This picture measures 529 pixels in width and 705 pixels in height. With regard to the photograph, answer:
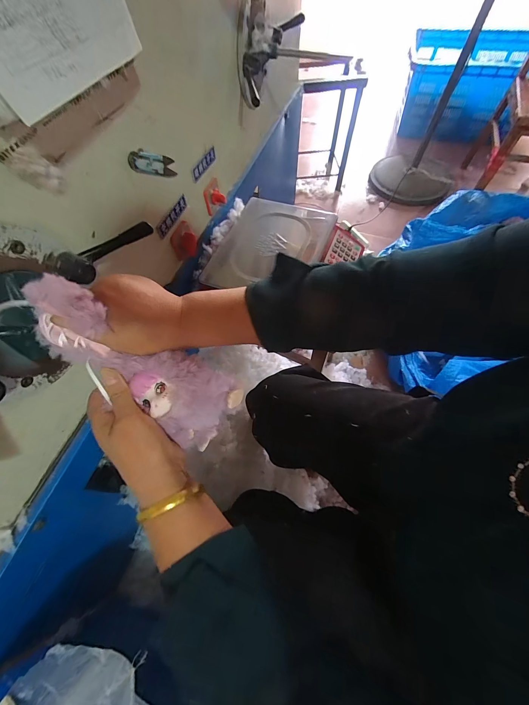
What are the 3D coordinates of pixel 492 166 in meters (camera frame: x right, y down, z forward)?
(1.025, -0.836, 1.271)

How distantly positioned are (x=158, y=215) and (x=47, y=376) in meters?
0.334

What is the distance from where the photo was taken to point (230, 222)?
26.69 inches

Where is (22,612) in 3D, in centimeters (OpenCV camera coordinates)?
(-38.8, 41.7, 45.3)

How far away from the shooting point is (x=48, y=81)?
23.3 cm

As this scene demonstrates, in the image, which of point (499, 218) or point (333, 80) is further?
point (499, 218)

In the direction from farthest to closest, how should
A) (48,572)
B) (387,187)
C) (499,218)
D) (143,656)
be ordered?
(387,187) → (499,218) → (48,572) → (143,656)

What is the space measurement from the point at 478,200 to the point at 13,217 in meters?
1.665

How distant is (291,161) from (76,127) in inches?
47.22

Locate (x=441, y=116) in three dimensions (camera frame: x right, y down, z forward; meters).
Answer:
(0.973, -1.294, 1.548)

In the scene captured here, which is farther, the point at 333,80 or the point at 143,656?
the point at 333,80

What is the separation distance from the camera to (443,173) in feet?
5.030

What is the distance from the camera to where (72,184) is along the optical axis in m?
0.337

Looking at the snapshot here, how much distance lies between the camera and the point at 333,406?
446mm

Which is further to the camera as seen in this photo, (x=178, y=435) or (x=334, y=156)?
(x=334, y=156)

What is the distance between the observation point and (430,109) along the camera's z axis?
1.634 meters

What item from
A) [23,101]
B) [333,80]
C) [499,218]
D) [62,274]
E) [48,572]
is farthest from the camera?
[499,218]

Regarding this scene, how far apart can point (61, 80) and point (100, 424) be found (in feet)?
0.990

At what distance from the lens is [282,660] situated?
0.198m

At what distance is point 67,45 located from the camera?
244 millimetres

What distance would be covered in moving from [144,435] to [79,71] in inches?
13.08

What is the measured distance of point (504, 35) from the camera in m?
1.597

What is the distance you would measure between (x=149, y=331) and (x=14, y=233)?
17.7cm
